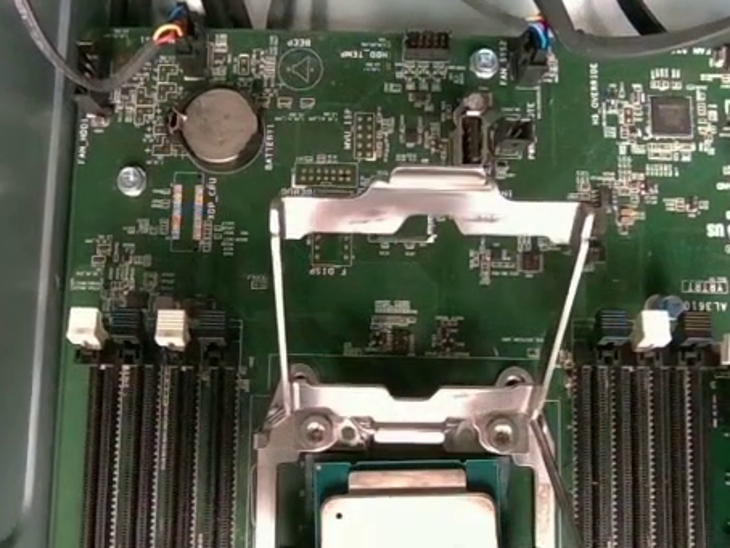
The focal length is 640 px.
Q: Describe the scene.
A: A computer motherboard sits inside a grey case, seen from above. A processor is in its socket at the bottom centre with the metal retention frame raised open. Memory slots line both sides, and cables run along the top.
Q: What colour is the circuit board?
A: Green
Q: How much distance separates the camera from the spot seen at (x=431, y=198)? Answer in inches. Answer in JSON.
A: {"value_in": 4.7}
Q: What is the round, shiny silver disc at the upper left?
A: A coin cell battery
